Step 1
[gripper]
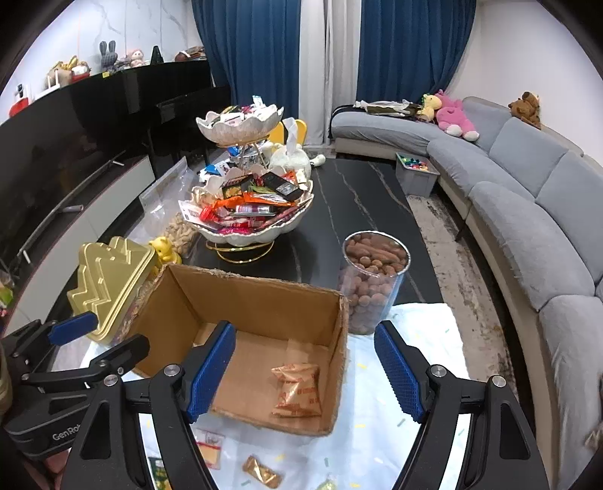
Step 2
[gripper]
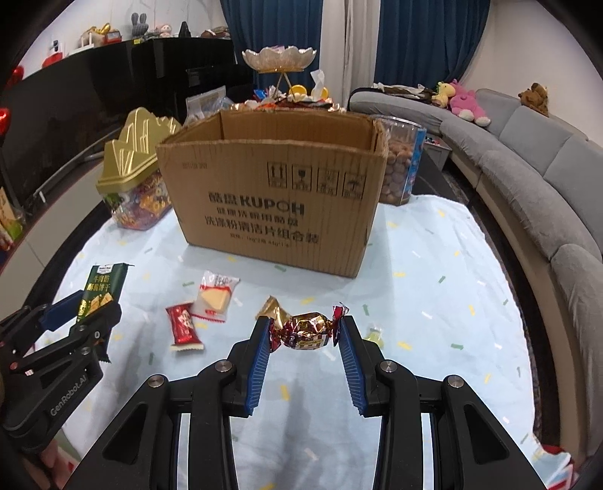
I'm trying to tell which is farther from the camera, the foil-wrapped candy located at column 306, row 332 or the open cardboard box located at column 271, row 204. The open cardboard box
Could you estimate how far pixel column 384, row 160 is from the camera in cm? 15.8 centimetres
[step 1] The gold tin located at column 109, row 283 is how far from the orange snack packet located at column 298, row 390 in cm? 33.1 centimetres
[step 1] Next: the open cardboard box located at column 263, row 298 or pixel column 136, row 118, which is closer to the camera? The open cardboard box located at column 263, row 298
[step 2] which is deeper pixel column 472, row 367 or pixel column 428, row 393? Pixel column 472, row 367
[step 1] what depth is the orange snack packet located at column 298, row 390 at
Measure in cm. 26.7 centimetres
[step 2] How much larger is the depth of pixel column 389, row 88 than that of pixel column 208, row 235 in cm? 122.8 centimetres
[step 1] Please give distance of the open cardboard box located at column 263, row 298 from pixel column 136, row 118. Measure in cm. 173.4 centimetres
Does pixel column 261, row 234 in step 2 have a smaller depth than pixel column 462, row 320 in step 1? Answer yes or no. Yes
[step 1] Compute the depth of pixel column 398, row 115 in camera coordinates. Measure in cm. 156.8 centimetres
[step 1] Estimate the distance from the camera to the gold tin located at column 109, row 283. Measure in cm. 27.3 centimetres
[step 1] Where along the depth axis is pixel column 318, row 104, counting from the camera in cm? 198.6 centimetres
